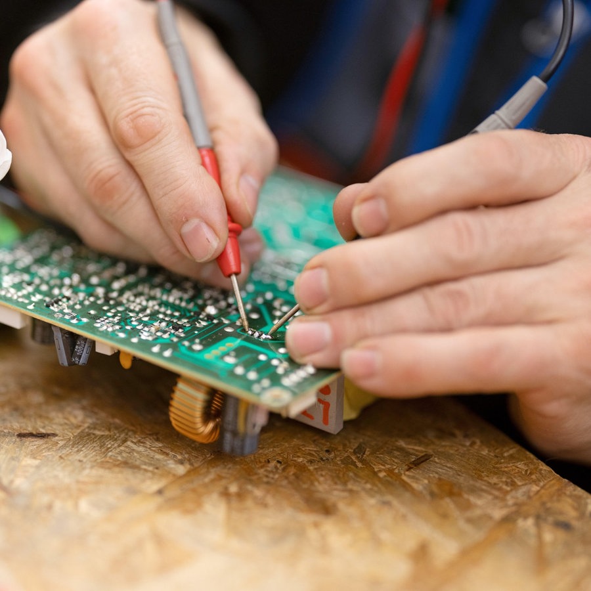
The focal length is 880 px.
### Which is further into the scene, the yellow component located at (196, 410) or the red probe handle located at (233, 228)?
a: the yellow component
b: the red probe handle
b: the red probe handle

### real length of the metal probe tip located at (239, 301)?
a: 2 centimeters
b: 3 centimeters
a: 2 centimeters

### how far is it the red probe handle located at (233, 228) to the yellow component located at (196, 410)
a: 2 centimeters
b: 7 centimeters
c: 3 centimeters
b: 7 centimeters

